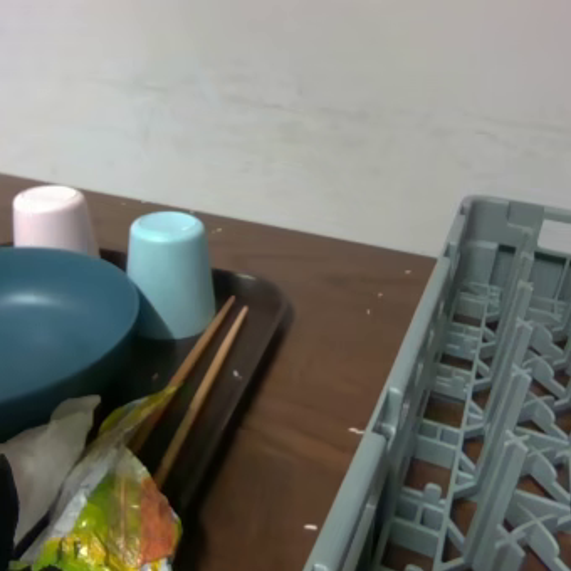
Question: How much left-right adjustment before the fingers are lined up with the light blue cup located at column 170, row 271?
Answer: 97 millimeters to the left.

Question: Does the white cup located at column 51, row 210 lie left or right of the jaws?
Answer: Left.

Question: What's the approach distance from the fingertips to the light blue cup located at column 170, row 271?
Answer: 307 millimeters.

